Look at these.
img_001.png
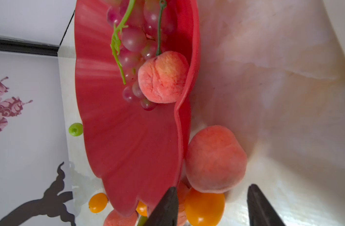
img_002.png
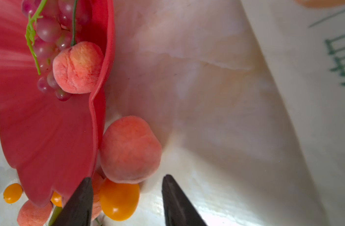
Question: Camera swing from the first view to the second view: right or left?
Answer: Right.

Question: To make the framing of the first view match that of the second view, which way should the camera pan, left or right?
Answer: Right.

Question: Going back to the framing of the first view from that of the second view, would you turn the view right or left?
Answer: Left.

